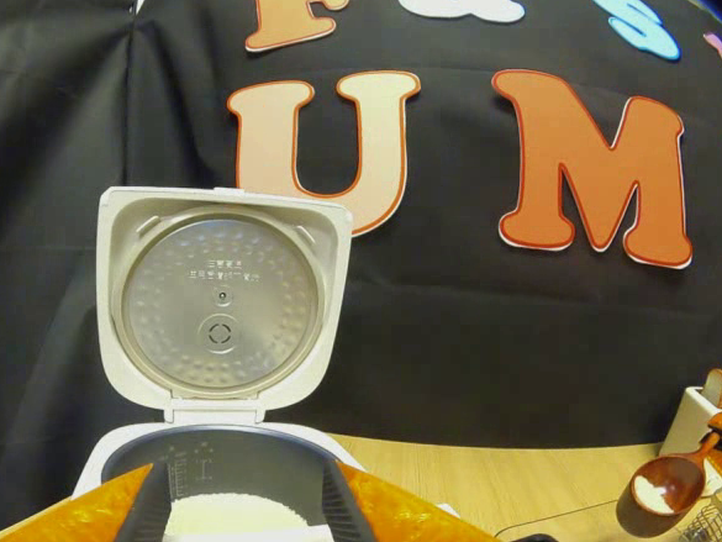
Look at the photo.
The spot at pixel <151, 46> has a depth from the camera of 75.7 centimeters.
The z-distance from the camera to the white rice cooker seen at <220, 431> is 35.0 centimeters.
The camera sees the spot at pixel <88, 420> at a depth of 57.8 centimeters.
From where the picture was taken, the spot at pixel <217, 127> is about 70.6 centimeters away.
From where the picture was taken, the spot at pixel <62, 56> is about 55.3 centimeters away.
